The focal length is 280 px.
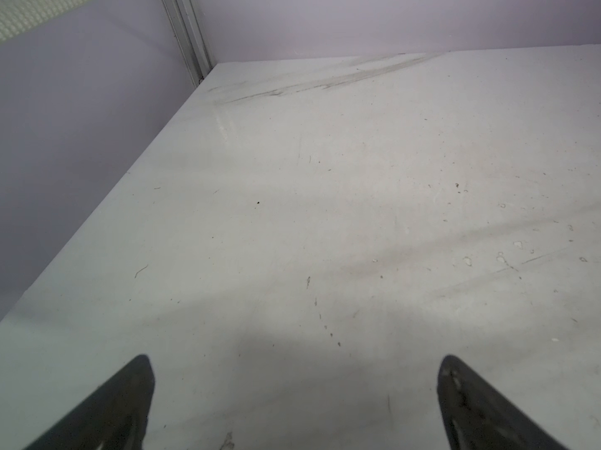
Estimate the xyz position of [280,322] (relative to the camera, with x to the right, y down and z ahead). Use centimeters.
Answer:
(-1.2, 5.2, 16.6)

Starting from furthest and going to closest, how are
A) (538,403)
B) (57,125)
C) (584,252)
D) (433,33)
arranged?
(433,33), (57,125), (584,252), (538,403)

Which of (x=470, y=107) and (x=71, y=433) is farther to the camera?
(x=470, y=107)

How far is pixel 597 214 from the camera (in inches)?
7.03

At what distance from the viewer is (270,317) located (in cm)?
16.8

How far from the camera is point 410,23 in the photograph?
13.88 inches

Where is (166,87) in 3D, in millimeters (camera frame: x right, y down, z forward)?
(-190, -183, 390)

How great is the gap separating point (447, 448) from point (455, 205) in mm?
134

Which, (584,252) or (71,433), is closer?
(71,433)

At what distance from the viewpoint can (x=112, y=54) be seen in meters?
0.307

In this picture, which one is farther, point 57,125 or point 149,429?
point 57,125

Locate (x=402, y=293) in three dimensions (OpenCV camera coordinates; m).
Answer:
(0.059, 0.037, 0.166)

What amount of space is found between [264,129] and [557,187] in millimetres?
244

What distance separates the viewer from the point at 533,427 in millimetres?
67

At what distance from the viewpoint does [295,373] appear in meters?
0.148

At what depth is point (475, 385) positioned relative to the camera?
80mm

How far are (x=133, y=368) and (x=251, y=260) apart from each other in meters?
0.111

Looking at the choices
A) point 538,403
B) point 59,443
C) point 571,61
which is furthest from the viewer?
point 571,61

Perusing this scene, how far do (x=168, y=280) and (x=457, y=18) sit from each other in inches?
16.56

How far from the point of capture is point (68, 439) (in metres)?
0.063

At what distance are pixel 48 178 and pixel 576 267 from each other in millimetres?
400

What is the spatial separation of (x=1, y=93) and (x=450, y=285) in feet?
1.163

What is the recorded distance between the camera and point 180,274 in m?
0.196
